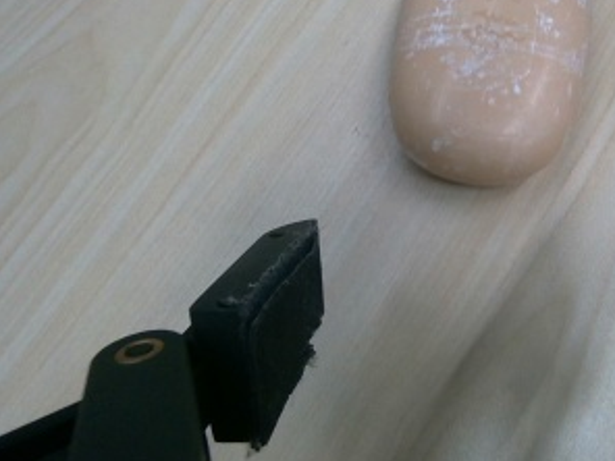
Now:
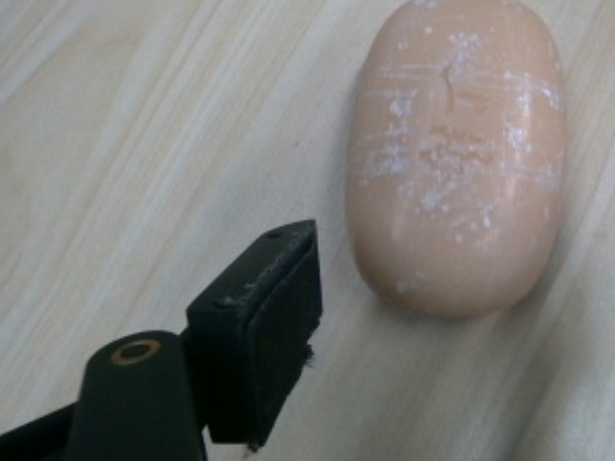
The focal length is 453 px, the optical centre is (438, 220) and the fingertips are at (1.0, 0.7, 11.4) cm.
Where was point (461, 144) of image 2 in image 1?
[498, 25]
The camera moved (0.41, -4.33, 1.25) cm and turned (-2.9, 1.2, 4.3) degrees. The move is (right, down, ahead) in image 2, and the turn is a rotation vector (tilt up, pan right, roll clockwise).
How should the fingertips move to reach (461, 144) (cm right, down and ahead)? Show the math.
Same point in image 1: (498, 25)
Lens distortion: small
Corrected for the turn = (498, 25) rotated by (2.9, -1.2, -4.3) degrees = (474, -6)
Disparity in y = -6 - 144 = -150 px
Pixels from centre = -6 - 220 = -226 px
Depth = (focal length * move down - pixels from centre * move ahead) / disparity = (453 * (-4.33) - (-226) * 1.25) / (-150) = (-1961.49 - (-282.5)) / (-150) = -1678.99 / (-150) = 11.2 cm
Right of the camera = (x - centre x) * depth / focal length = (461 - 438) * 11.2 / 453 = 0.6 cm
Down from the camera = (y - centre y) * depth / focal length = (144 - 220) * 11.2 / 453 = -1.9 cm
From the fingertips = (right, down, depth) - fingertips = (0.6, -1.9, 11.2) - (1.0, 0.7, 11.4) = (-0.4, -2.6, -0.2) cm
Would closing now pinch that exact spot? no
